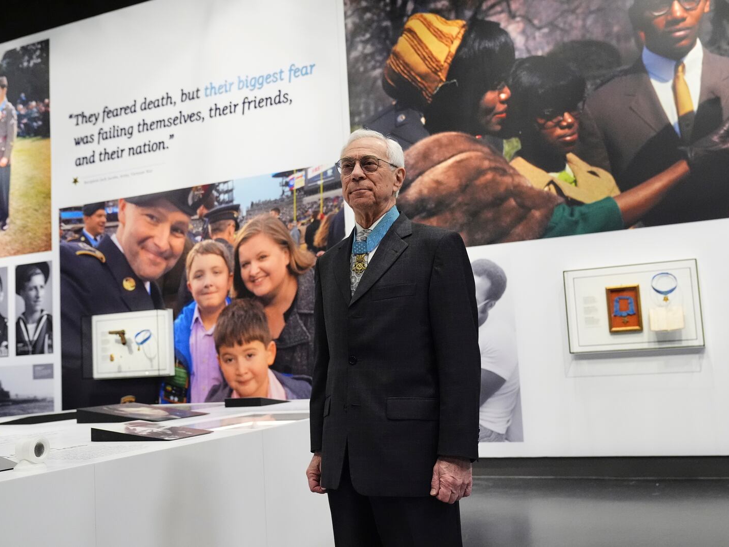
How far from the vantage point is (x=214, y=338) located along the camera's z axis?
7.13 metres

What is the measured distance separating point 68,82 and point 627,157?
5.92 meters

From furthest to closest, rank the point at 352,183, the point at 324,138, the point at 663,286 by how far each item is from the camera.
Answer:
the point at 324,138 > the point at 663,286 > the point at 352,183

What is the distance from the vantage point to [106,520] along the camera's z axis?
2.32 meters

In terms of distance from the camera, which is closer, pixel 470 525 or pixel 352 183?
pixel 352 183

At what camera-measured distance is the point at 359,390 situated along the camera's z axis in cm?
205

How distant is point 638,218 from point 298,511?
362cm

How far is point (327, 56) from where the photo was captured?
6.85 meters

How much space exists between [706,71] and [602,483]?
3.17 m

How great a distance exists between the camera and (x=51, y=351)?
26.0 feet

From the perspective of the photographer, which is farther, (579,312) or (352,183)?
(579,312)

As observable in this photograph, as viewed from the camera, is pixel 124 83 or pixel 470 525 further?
pixel 124 83

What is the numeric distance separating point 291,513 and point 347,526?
1365 millimetres

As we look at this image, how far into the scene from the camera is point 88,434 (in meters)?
3.13

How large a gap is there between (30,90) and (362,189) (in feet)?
24.5

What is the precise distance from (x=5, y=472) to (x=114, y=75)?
6604 millimetres

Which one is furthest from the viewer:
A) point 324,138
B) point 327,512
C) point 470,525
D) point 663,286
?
point 324,138

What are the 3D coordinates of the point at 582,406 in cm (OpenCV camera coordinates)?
(168, 103, 573)

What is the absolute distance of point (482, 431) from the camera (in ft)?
19.8

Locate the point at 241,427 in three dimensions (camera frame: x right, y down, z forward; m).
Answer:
(-0.54, 0.67, 3.25)

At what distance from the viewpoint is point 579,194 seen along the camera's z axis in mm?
5856

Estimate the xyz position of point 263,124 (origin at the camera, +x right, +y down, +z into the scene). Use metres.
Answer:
(-0.97, -1.43, 7.17)

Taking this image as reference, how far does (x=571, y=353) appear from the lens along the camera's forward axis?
5782mm
